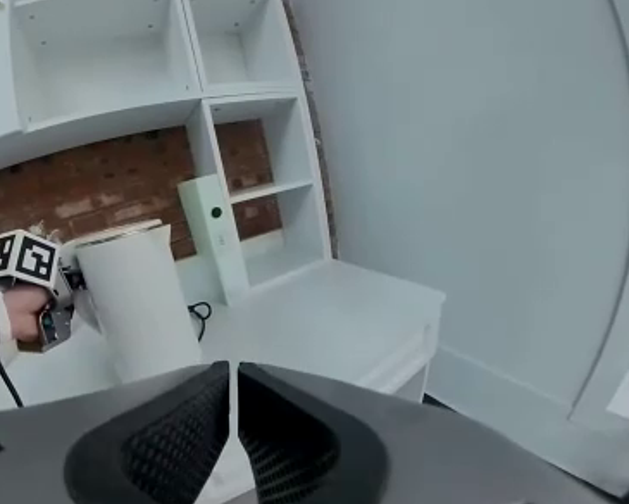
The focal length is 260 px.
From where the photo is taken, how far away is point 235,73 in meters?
0.765

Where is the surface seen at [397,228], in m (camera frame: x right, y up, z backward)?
(0.323, 0.088, -1.041)

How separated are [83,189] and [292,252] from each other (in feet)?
2.406

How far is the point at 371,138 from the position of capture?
3.200ft

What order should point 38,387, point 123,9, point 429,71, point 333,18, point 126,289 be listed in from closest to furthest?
point 126,289 < point 38,387 < point 123,9 < point 429,71 < point 333,18

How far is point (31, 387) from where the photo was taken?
0.303 metres

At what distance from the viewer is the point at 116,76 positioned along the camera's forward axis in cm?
52.5

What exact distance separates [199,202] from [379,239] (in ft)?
2.559

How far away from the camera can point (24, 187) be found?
0.453 m

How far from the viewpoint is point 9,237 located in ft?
0.589

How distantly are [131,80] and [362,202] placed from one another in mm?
972

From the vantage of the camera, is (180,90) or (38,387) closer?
(38,387)

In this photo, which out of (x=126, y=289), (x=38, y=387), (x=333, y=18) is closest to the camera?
(x=126, y=289)

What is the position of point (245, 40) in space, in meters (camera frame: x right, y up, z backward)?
(-0.192, 0.731, -0.724)

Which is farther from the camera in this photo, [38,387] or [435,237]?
[435,237]

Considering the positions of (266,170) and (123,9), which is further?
(266,170)

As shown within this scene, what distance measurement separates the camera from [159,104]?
1.488 ft

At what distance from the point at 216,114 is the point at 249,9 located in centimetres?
38.3

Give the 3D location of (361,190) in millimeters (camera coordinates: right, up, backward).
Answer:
(198, 251, -1102)

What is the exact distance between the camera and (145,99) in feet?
1.399

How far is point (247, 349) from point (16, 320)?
0.385 meters

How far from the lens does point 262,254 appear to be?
90.3 centimetres

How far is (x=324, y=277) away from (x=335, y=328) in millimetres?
233
